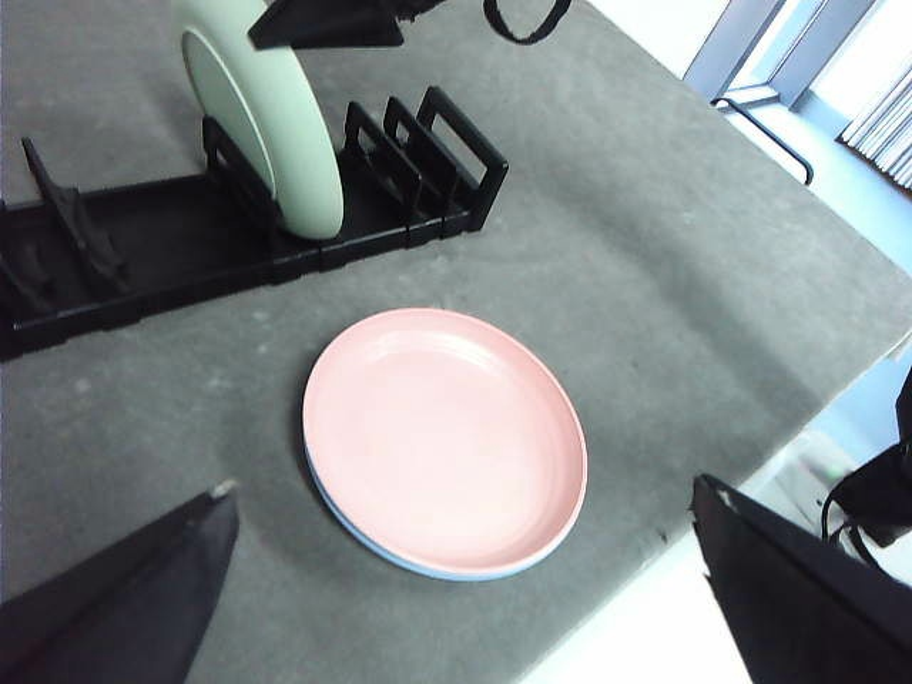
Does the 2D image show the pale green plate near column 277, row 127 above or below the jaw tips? The pale green plate near column 277, row 127 appears above the jaw tips in the 2D image.
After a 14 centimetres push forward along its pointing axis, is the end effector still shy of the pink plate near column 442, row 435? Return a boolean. True
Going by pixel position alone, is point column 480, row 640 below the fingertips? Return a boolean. True.
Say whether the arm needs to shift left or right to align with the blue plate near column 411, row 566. It's left for the blue plate near column 411, row 566.
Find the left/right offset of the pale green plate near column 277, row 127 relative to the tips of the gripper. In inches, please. Looks like 4 inches to the left.
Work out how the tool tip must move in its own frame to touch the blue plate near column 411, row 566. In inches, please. The gripper should go 1 inch to the left, 7 inches down and 8 inches forward.
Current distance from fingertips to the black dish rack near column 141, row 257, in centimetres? Estimated at 44 centimetres.
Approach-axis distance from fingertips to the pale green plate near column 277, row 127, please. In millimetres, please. That'd be 299 millimetres.
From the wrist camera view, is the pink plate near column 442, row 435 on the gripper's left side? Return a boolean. True
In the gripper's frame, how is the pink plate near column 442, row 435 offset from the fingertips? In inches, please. The fingertips will meet the pink plate near column 442, row 435 after a gripper-frame move of 1 inch to the left, 6 inches down and 12 inches forward.
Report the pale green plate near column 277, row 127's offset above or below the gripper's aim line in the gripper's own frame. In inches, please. It's 2 inches up.
